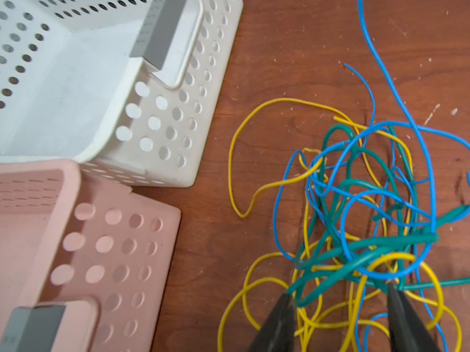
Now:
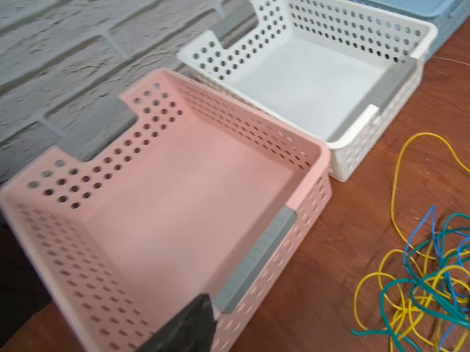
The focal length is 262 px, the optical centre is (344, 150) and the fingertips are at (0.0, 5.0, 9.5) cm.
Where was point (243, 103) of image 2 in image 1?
out of view
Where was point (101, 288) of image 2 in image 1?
out of view
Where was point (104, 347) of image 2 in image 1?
out of view
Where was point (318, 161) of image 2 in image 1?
[62, 193]
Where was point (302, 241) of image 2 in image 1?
[160, 299]
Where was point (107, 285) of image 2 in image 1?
out of view
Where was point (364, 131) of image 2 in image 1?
[165, 105]
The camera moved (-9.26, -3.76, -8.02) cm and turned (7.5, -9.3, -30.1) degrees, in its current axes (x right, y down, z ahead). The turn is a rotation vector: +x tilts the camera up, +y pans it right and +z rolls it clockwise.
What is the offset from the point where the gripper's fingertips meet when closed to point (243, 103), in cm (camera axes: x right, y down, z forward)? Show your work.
In image 1: out of view, so can't triangulate
Depth ≈ 28.8 cm
Right of the camera ≈ -11.1 cm
Down from the camera ≈ -4.9 cm
Offset = (right, down, depth) - fingertips = (-11.1, -4.9, 28.8) - (0.0, 5.0, 9.5) = (-11.1, -9.9, 19.3) cm
Between the fingers? no
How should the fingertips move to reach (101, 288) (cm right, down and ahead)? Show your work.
In image 1: out of view, so can't triangulate
Depth ≈ 22.9 cm
Right of the camera ≈ -21.3 cm
Down from the camera ≈ 11.3 cm
Offset = (right, down, depth) - fingertips = (-21.3, 11.3, 22.9) - (0.0, 5.0, 9.5) = (-21.3, 6.3, 13.4) cm
Between the fingers? no
